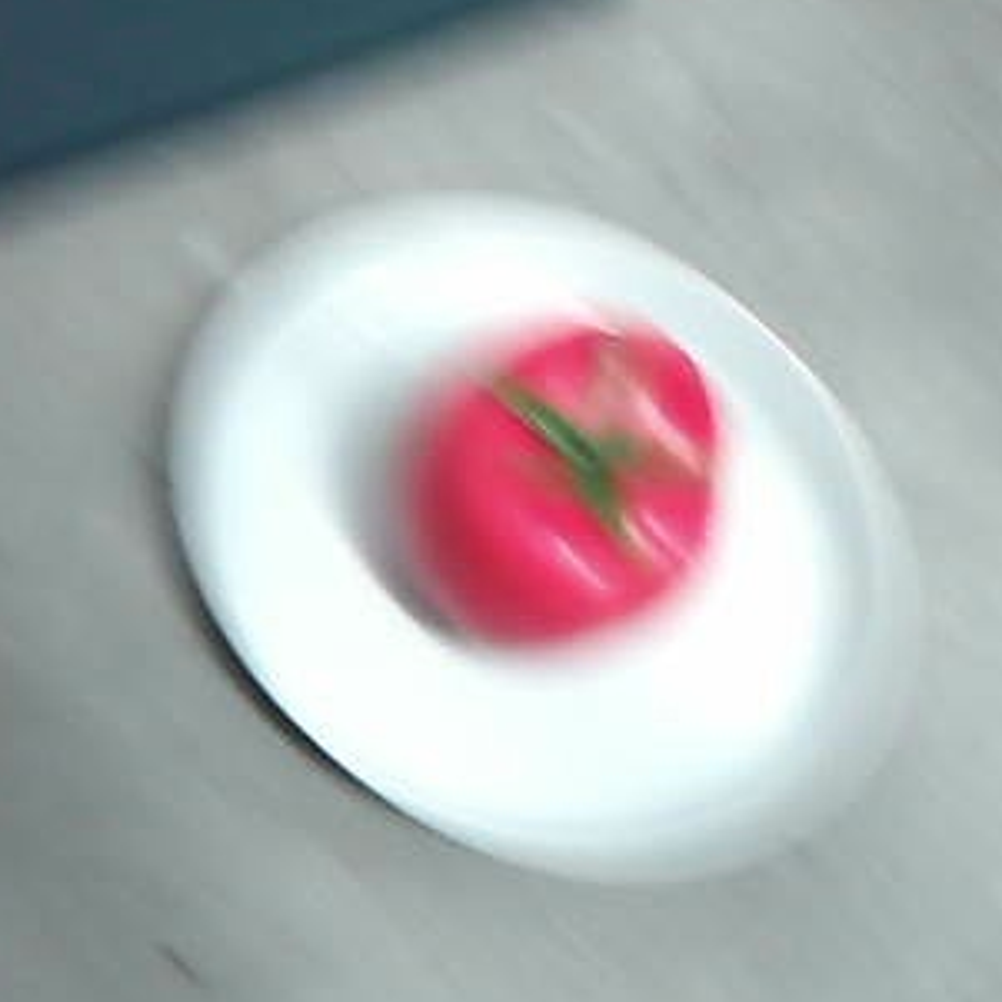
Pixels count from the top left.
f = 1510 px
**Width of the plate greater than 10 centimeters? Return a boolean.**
true

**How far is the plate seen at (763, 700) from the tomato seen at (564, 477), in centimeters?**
8.4 centimeters

